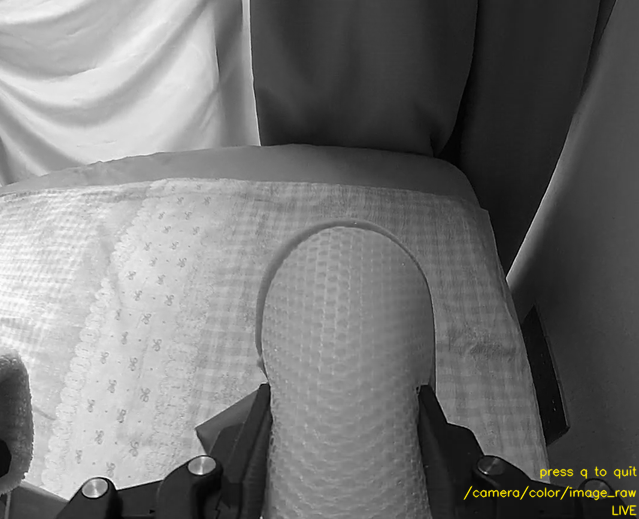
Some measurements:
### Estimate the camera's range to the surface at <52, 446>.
It's about 29.5cm away.

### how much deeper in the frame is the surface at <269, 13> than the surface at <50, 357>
Roughly 12.7cm farther from the camera.

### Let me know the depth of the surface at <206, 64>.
It's 76.1cm away.

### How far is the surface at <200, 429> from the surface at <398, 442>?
Somewhere around 25.3cm.

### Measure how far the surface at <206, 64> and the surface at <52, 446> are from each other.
Somewhere around 81.4cm.

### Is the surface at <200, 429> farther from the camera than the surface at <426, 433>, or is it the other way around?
The surface at <200, 429> sits farther back.

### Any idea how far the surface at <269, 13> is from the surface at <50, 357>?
I'd say 59.7cm.

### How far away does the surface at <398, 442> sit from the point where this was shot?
Roughly 8.2cm.

